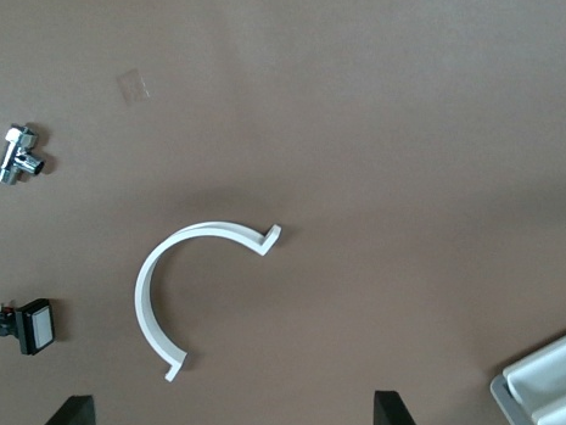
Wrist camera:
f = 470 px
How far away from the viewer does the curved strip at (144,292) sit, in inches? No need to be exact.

Close to 19 in.

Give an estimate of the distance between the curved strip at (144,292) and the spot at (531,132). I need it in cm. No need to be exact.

About 40 cm, straight-line.

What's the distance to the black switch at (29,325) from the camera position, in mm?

It's 466 mm away.

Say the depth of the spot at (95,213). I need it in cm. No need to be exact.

Estimated at 47 cm.

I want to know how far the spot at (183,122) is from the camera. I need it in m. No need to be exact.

Roughly 0.44 m from the viewpoint.

